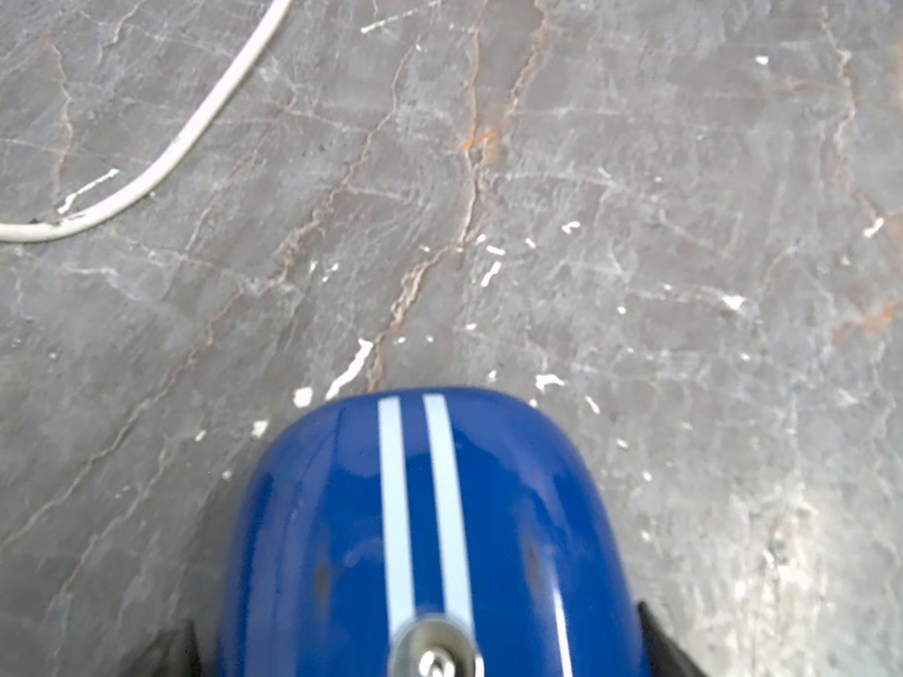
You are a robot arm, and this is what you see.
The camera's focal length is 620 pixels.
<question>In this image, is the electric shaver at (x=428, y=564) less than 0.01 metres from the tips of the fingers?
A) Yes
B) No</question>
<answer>B)</answer>
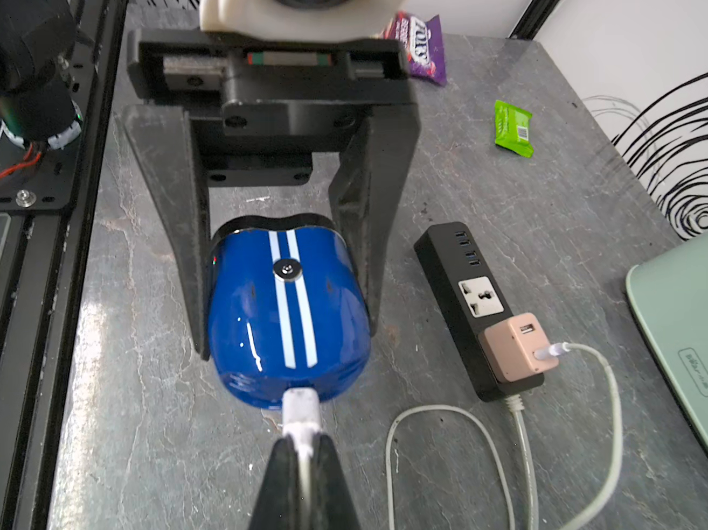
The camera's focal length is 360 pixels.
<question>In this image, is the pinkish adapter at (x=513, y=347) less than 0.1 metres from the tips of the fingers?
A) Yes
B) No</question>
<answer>B)</answer>
